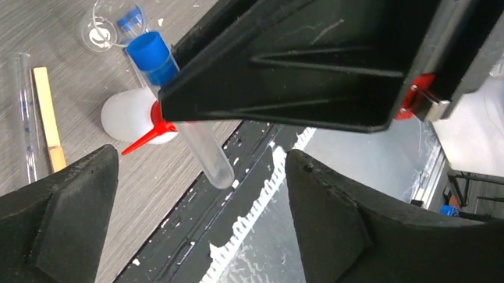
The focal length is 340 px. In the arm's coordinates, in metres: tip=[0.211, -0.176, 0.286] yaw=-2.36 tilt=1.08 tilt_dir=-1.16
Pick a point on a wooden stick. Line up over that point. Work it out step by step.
Wooden stick: pixel (58, 159)
Going straight down, the gripper lands at: (200, 150)
Offset right in the image ≈ -0.013 m
Offset up in the image ≈ -0.015 m
Image right, in the arm's axes = (cos(yaw), sin(yaw)) = (cos(-2.36), sin(-2.36)) = (-0.710, -0.704)
Image up, in the arm's axes = (-sin(yaw), cos(yaw)) = (0.704, -0.710)
Move = offset right × image right + offset up × image up = -0.013 × (-0.710, -0.704) + (-0.015) × (0.704, -0.710) = (-0.001, 0.020) m
Target = tip + move = (0.211, -0.176) + (-0.001, 0.020) = (0.210, -0.156) m
Length of the move = √((-0.001)² + 0.020²) = 0.02002 m
Lined up to begin with (within 0.02 m)? 0.02002 ≥ 0.02, so no
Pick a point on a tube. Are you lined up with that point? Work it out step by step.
Tube: pixel (149, 53)
Going straight down, the gripper lands at: (200, 150)
Offset right in the image ≈ -0.038 m
Offset up in the image ≈ 0.032 m
Image right, in the arm's axes = (cos(yaw), sin(yaw)) = (cos(-2.36), sin(-2.36)) = (-0.710, -0.704)
Image up, in the arm's axes = (-sin(yaw), cos(yaw)) = (0.704, -0.710)
Move = offset right × image right + offset up × image up = -0.038 × (-0.710, -0.704) + 0.032 × (0.704, -0.710) = (0.050, 0.004) m
Target = tip + move = (0.211, -0.176) + (0.050, 0.004) = (0.261, -0.172) m
Length of the move = √(0.050² + 0.004²) = 0.050 m
Lined up (within 0.02 m)? 0.050 ≥ 0.02, so no
